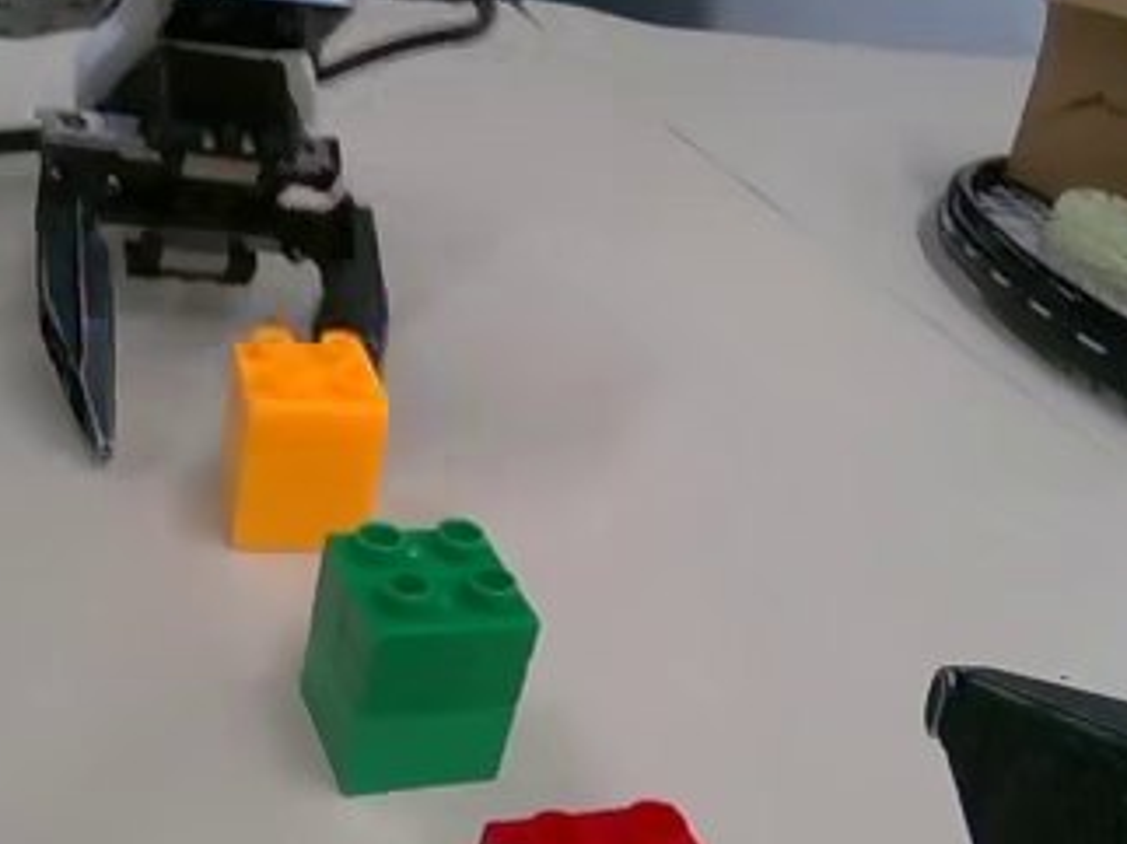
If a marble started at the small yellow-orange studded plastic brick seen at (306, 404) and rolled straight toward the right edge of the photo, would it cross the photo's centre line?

Yes.

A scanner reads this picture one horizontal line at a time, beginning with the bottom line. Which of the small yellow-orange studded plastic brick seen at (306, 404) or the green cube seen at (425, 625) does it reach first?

The green cube.

